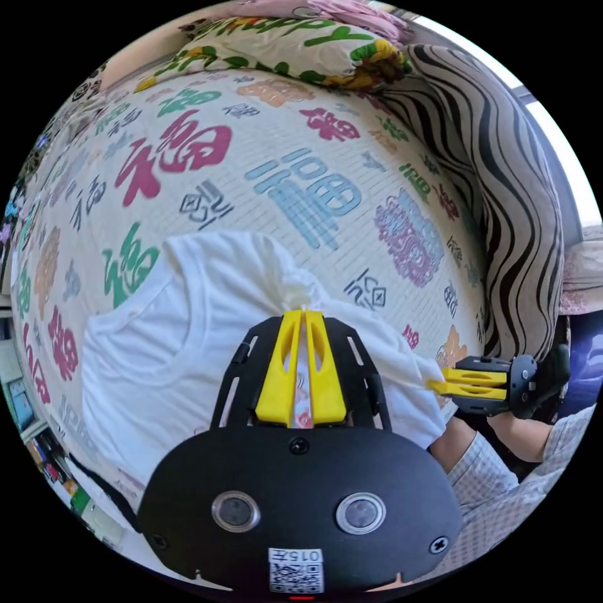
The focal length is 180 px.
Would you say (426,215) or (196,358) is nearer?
(196,358)

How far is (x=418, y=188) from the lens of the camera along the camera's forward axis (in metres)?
0.422

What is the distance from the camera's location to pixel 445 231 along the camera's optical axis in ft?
1.466

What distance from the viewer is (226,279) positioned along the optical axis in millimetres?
269

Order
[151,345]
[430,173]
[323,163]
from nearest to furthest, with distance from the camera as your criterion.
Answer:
1. [151,345]
2. [323,163]
3. [430,173]

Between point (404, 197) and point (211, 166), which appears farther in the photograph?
point (404, 197)

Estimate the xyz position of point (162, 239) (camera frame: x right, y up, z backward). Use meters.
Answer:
(-0.249, 0.121, -0.237)

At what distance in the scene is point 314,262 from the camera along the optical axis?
1.019ft

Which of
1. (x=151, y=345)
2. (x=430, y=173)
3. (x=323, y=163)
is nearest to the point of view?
(x=151, y=345)

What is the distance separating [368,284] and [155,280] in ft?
1.306

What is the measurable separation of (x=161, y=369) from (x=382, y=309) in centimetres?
44.0

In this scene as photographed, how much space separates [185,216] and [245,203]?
4.45 inches

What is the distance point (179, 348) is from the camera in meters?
0.247

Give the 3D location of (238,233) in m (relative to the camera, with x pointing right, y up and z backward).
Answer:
(-0.112, 0.128, -0.275)

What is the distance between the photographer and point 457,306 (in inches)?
17.51

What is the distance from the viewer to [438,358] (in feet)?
1.344

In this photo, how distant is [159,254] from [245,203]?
6.99 inches

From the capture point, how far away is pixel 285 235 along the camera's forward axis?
0.976 ft

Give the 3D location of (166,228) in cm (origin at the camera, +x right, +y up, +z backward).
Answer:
(-24.5, 14.2, -23.9)

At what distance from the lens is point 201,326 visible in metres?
0.257

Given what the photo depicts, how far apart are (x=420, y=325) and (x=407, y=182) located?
0.434 metres

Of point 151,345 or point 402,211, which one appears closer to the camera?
point 151,345

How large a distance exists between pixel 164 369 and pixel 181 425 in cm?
11.7
